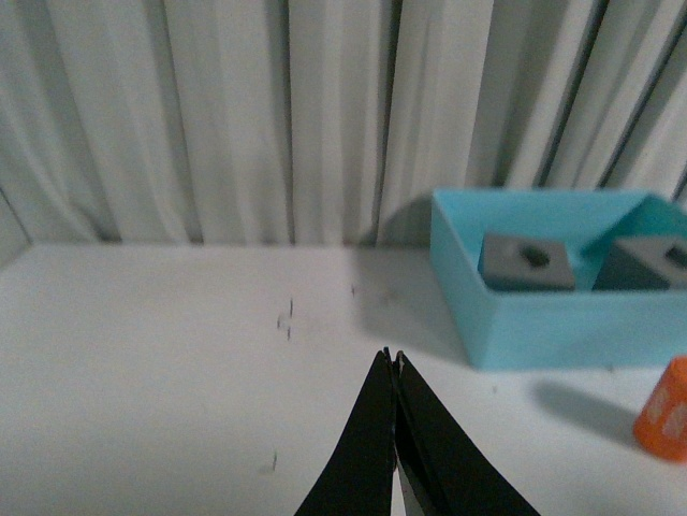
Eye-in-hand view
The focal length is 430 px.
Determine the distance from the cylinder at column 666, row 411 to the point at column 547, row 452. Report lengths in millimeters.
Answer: The distance is about 98 mm.
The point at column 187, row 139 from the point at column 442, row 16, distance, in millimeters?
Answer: My estimate is 327 mm.
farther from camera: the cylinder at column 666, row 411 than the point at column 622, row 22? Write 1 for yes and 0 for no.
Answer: 0
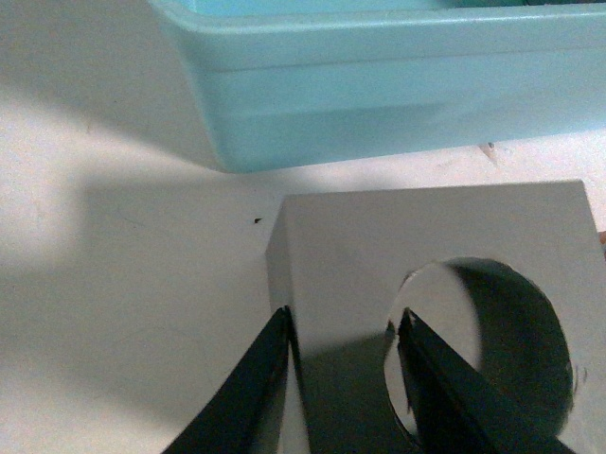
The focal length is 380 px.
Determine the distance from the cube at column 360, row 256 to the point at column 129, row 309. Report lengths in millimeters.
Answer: The distance is about 110 mm.
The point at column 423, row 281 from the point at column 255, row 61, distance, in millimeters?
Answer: My estimate is 73 mm.
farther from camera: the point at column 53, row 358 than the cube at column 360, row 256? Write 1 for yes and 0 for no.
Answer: 1
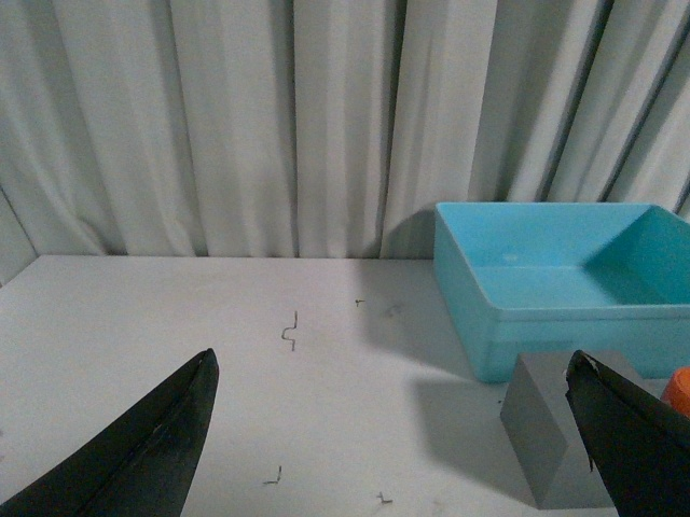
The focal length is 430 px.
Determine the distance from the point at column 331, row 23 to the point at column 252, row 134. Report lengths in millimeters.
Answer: The distance is about 157 mm.
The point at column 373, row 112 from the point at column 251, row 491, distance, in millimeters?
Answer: My estimate is 419 mm.
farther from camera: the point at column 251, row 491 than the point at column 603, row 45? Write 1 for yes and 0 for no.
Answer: 0
